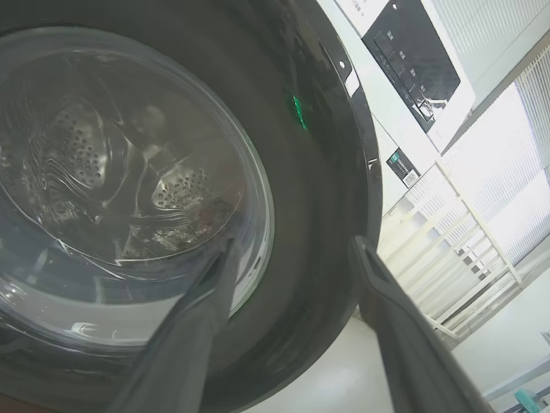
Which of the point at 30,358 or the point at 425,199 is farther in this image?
the point at 425,199

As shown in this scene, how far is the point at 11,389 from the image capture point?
11.74 inches

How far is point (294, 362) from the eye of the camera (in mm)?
289

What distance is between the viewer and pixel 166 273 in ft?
1.264

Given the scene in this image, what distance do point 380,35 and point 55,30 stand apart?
0.289m

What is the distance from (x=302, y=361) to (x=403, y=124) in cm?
29.4

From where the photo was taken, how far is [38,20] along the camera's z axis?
0.196 meters

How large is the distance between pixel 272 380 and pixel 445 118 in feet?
1.256

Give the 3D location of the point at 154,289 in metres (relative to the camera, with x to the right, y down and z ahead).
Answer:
(-0.156, 0.108, 0.375)

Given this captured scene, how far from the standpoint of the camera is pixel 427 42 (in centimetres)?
30.2

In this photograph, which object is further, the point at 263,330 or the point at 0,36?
the point at 263,330

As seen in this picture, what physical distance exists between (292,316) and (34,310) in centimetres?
29.8

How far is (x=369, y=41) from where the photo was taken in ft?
0.920

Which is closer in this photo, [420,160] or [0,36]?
[0,36]

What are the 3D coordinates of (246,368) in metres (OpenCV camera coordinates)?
(-0.032, 0.177, 0.310)

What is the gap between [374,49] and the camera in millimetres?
285

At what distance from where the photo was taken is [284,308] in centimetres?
28.7

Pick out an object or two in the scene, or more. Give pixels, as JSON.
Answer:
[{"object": "door", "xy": [322, 201]}]
